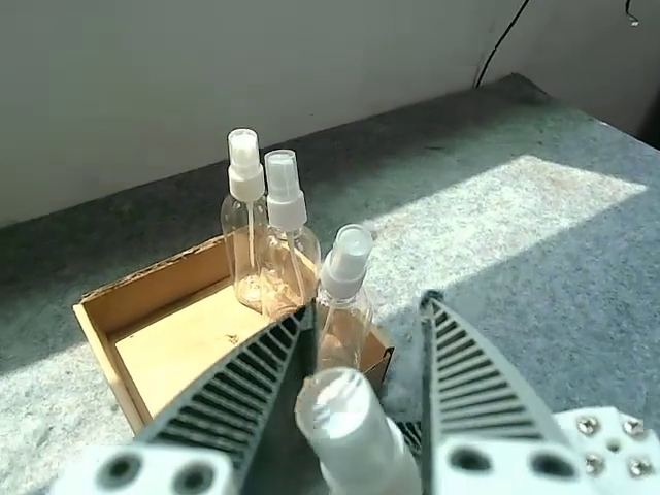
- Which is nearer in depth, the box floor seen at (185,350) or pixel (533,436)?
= pixel (533,436)
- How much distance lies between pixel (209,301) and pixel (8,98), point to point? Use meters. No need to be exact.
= 0.22
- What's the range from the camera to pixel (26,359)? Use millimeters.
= 327
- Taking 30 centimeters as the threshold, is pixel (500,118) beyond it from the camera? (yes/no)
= yes
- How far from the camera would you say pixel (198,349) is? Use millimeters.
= 336
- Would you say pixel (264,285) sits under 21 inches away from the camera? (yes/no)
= yes
